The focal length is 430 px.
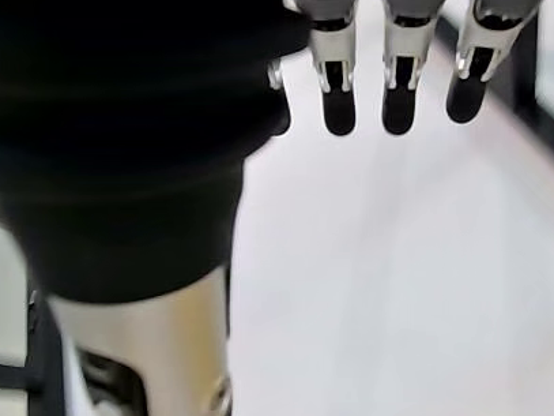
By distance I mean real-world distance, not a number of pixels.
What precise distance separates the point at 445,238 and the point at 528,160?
0.105 metres

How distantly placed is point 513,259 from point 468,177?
0.089m

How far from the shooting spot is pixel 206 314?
6.5 cm

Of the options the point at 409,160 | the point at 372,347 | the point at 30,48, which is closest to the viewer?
the point at 30,48

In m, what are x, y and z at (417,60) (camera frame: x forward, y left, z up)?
(0.143, -0.048, 0.051)

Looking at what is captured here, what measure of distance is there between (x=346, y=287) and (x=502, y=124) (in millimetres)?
218

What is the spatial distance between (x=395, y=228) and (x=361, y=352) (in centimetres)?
11.9

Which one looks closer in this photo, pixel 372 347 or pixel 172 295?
pixel 172 295

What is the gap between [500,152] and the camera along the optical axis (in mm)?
384

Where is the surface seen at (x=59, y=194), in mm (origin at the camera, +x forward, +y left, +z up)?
(48, 23, 1)

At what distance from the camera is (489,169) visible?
38.3cm

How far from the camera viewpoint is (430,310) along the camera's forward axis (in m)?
0.349

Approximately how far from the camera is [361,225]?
414 millimetres

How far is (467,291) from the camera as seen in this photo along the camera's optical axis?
0.342 m

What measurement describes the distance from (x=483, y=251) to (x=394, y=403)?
0.147 meters

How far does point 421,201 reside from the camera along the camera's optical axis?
398mm

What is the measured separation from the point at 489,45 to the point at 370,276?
287 mm

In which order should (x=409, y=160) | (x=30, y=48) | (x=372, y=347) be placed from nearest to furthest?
(x=30, y=48) → (x=372, y=347) → (x=409, y=160)

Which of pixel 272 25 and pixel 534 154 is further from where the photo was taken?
pixel 534 154

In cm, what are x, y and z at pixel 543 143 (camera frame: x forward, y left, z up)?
(36.2, -24.0, 5.8)

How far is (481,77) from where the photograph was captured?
148 mm

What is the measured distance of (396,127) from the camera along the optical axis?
0.616 feet

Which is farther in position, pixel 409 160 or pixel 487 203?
pixel 409 160
